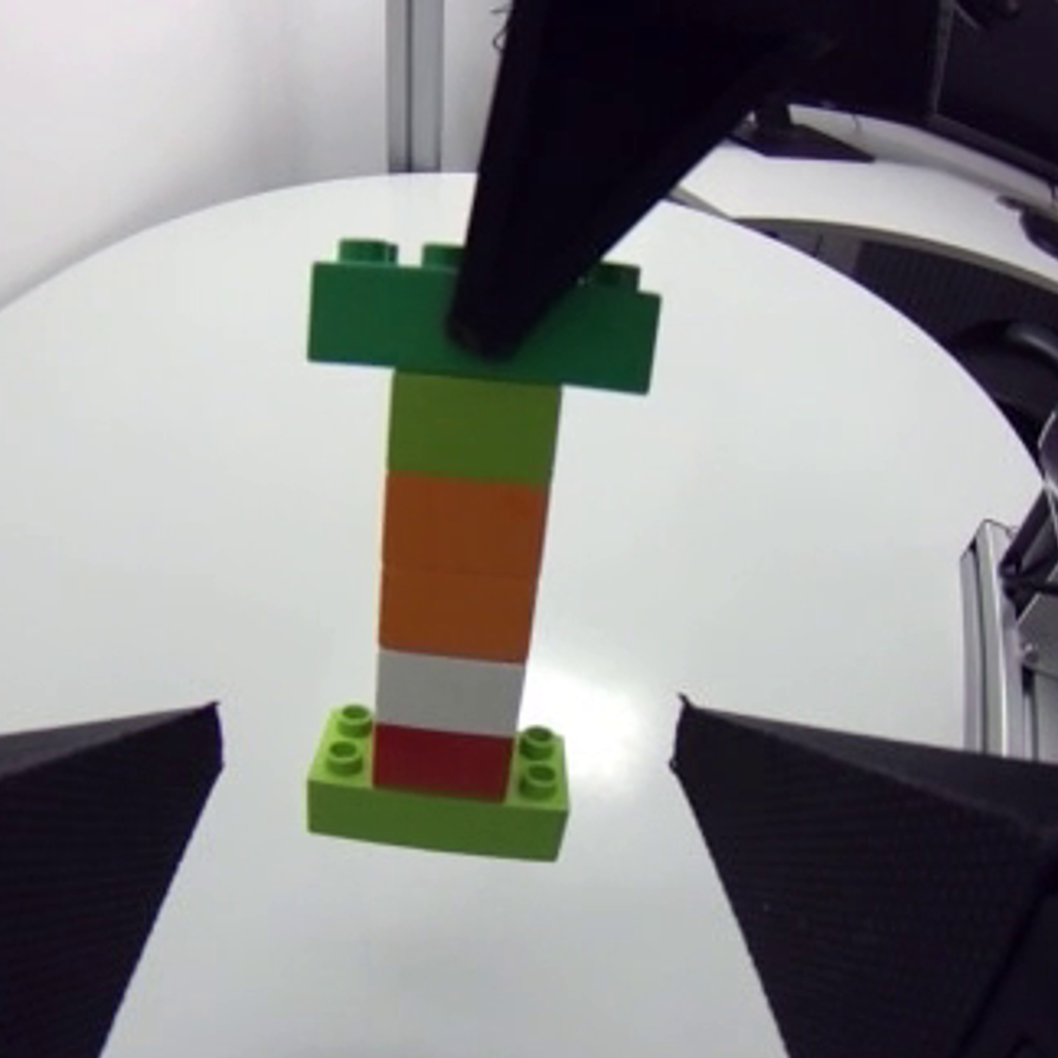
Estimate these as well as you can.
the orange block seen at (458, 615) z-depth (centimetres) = 14.5
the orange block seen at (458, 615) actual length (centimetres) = 3.0
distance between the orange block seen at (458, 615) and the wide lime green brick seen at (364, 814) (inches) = 2.3
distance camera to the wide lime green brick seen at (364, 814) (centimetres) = 16.5
